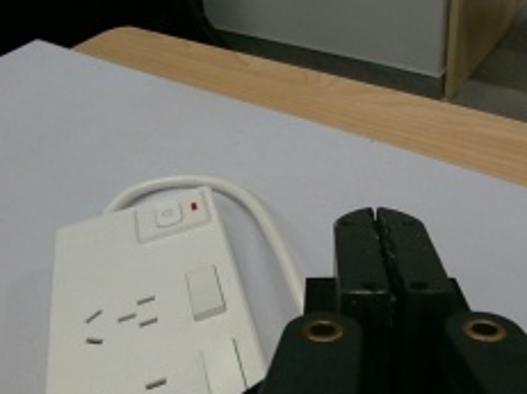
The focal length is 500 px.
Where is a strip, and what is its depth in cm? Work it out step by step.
Location: (133, 331)
Edge pixels: (48, 364), (242, 303)
Apparent size = sqrt((242 - 48)**2 + (364 - 303)**2) = 203 px
Actual size ~ 8.3 cm
Depth = focal length * actual size / apparent size = 500 * 8.3 / 203 = 20.4 cm
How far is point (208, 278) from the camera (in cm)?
22.8
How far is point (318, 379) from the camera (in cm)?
6.1
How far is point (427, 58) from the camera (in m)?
1.408
